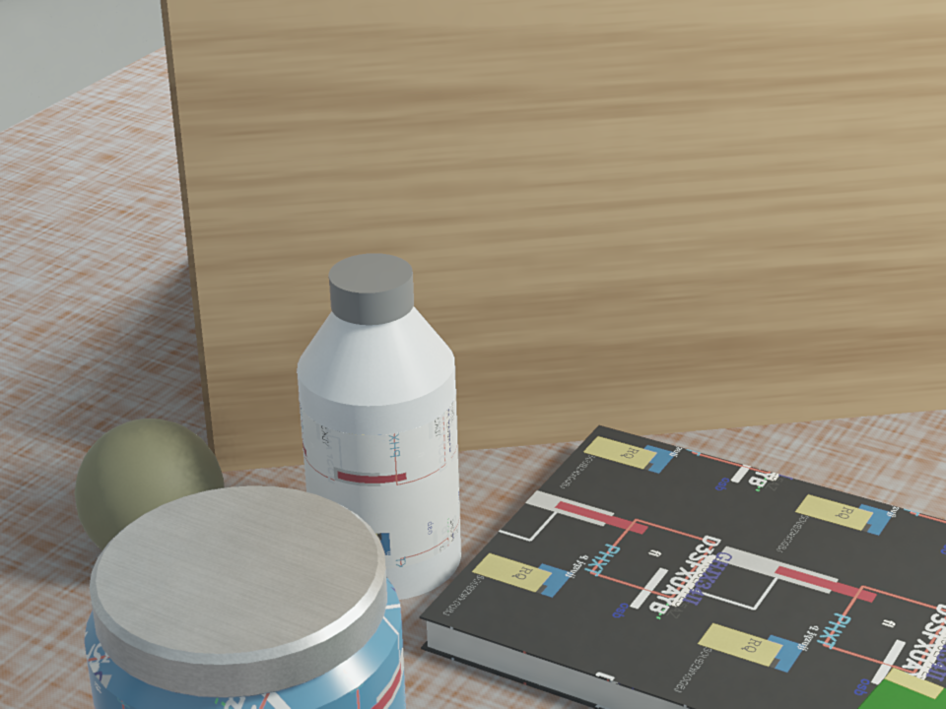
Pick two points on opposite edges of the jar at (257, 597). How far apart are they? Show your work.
Actual size ≈ 8.7 cm
Edge pixels: (91, 597), (397, 597)
Apparent size = 397 − 91 = 306 px
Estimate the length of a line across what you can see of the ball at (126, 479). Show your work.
Actual size ≈ 5.3 cm
Edge pixels: (76, 505), (203, 440)
Apparent size = √((203 − 76)² + (505 − 440)²) = 143 px
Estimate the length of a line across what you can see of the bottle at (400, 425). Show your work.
Actual size ≈ 5.7 cm
Edge pixels: (302, 430), (456, 423)
Apparent size = √((456 − 302)² + (430 − 423)²) = 154 px
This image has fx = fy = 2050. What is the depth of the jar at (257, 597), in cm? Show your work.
Depth = focal length × actual size / apparent size = 2050 × 8.7 / 306 = 58.3 cm
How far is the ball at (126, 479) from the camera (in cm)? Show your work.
Depth = focal length × actual size / apparent size = 2050 × 5.3 / 143 = 76.0 cm
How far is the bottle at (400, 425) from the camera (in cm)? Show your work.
Depth = focal length × actual size / apparent size = 2050 × 5.7 / 154 = 75.9 cm
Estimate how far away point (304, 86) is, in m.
0.765
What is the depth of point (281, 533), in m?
0.586
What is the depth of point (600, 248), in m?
0.815
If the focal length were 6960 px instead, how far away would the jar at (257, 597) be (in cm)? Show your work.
Depth = focal length × actual size / apparent size = 6960 × 8.7 / 306 = 197.9 cm
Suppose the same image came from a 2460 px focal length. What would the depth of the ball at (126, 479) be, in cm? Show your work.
Depth = focal length × actual size / apparent size = 2460 × 5.3 / 143 = 91.2 cm
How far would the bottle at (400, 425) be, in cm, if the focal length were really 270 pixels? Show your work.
Depth = focal length × actual size / apparent size = 270 × 5.7 / 154 = 10.0 cm
